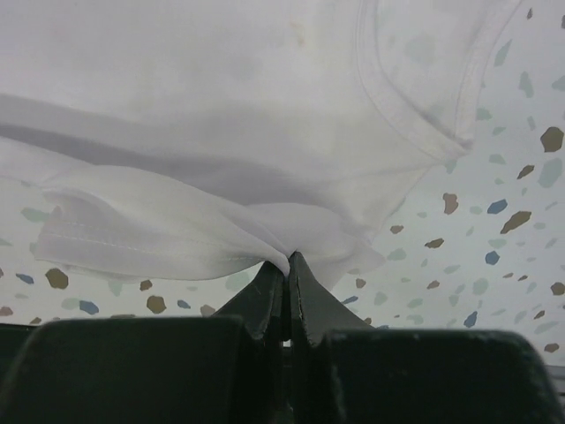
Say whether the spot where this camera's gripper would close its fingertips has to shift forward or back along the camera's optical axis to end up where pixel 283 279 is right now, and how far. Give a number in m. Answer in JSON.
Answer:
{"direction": "back", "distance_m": 0.039}

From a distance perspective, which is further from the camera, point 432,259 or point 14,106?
point 432,259

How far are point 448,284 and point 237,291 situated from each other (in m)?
0.180

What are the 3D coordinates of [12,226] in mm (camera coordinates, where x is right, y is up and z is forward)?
(-179, -6, 222)

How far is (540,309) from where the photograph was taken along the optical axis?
0.335 m

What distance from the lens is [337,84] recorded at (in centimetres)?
20.4

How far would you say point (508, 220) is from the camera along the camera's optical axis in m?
0.272

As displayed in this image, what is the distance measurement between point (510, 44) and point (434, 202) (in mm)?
108

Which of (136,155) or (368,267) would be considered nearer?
(136,155)

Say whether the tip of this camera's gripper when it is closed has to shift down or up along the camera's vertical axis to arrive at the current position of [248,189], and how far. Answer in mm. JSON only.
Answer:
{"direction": "up", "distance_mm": 36}

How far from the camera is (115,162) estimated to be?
0.687ft

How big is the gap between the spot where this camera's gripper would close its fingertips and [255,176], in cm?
8.9

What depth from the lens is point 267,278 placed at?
0.107m

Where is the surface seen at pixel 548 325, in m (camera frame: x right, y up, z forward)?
(0.264, -0.110, 0.349)

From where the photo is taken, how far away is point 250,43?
18.7 cm

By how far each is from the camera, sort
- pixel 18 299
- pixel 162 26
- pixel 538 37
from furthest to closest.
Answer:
1. pixel 18 299
2. pixel 538 37
3. pixel 162 26

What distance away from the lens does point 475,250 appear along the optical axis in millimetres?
284

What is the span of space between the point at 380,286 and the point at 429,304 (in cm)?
5.6

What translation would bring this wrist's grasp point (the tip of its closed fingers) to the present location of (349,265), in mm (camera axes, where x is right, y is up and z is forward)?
(46, -18, 114)

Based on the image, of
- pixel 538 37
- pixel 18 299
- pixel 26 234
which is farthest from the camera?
pixel 18 299

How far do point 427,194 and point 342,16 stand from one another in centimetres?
13.4

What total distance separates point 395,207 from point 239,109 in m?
0.129

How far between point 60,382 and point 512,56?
26.1cm

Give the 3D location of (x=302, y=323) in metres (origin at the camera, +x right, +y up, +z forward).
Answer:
(0.003, -0.022, 0.074)

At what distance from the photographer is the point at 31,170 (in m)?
0.199

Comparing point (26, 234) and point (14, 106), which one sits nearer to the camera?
point (14, 106)

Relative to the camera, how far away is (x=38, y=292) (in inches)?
9.83
